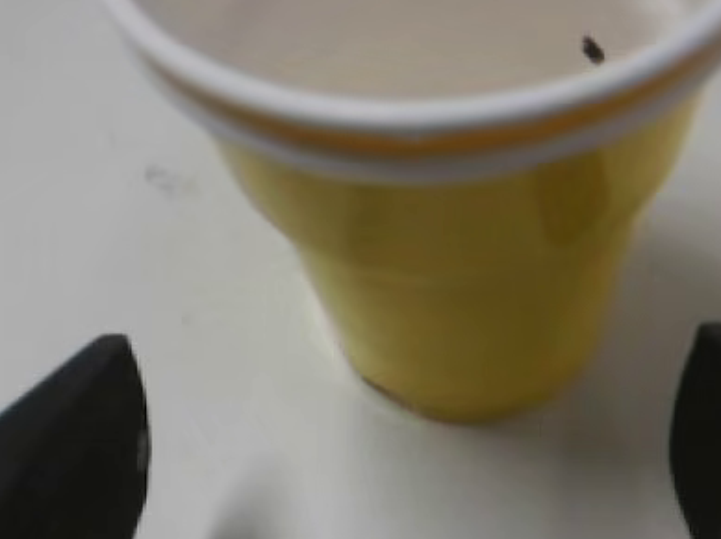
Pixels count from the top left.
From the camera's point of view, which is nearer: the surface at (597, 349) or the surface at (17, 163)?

The surface at (597, 349).

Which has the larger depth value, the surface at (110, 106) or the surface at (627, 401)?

The surface at (110, 106).

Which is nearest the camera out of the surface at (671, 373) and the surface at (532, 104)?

The surface at (532, 104).

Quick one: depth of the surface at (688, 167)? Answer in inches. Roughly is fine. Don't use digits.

Seven inches.

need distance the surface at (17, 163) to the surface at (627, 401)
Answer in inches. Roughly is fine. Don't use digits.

Five inches.

